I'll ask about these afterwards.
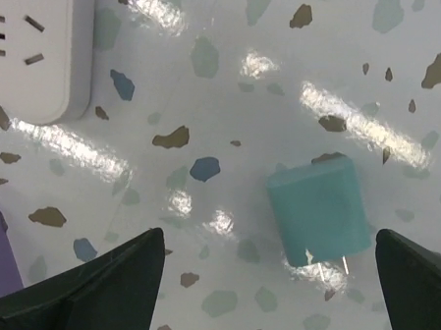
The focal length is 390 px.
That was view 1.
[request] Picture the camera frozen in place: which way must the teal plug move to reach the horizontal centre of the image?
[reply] left
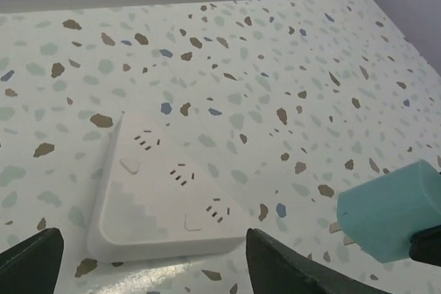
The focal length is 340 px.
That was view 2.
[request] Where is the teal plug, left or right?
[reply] right
